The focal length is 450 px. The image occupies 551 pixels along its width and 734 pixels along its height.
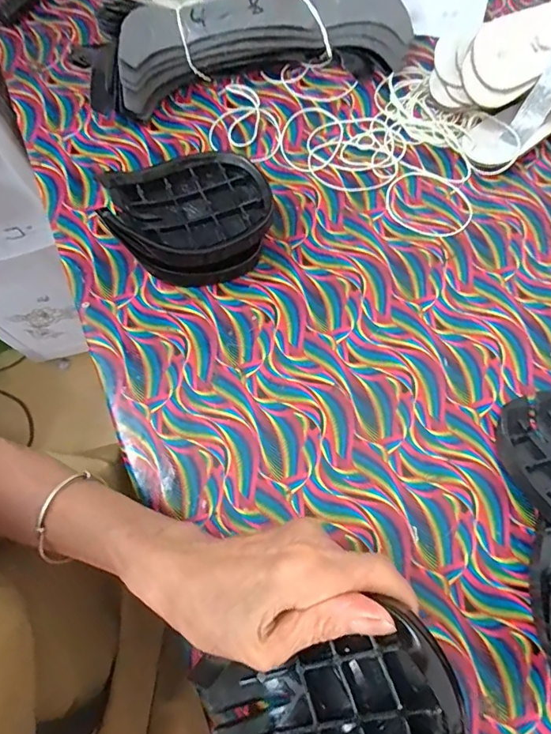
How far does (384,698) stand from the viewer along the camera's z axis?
197 mm

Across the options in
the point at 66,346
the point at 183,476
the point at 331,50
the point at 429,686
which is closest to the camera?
the point at 429,686

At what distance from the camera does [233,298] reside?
399 millimetres

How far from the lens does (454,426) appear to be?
13.87 inches

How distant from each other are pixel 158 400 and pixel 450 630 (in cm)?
27.6

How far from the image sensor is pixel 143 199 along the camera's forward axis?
376 mm

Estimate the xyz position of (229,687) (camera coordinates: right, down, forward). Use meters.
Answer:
(-0.024, 0.170, 0.228)

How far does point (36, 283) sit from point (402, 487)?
78.2cm

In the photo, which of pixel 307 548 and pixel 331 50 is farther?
pixel 331 50

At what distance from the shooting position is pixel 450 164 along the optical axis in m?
0.450

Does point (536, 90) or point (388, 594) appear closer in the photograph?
point (388, 594)

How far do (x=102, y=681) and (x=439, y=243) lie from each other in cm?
46.1

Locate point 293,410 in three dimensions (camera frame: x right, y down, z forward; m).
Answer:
(0.015, 0.036, 0.360)

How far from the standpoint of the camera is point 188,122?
1.574ft

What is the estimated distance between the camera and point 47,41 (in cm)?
51.9

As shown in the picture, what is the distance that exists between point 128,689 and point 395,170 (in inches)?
20.20

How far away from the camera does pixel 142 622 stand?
360 millimetres

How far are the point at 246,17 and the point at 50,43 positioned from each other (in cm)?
22.9

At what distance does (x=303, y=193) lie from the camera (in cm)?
43.8

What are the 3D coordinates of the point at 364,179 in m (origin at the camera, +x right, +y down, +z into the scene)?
(0.086, -0.181, 0.443)

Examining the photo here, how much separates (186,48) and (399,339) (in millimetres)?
358

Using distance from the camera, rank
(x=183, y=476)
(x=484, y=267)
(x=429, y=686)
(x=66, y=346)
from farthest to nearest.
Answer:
(x=66, y=346)
(x=484, y=267)
(x=183, y=476)
(x=429, y=686)

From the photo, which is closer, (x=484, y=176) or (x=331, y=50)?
(x=484, y=176)
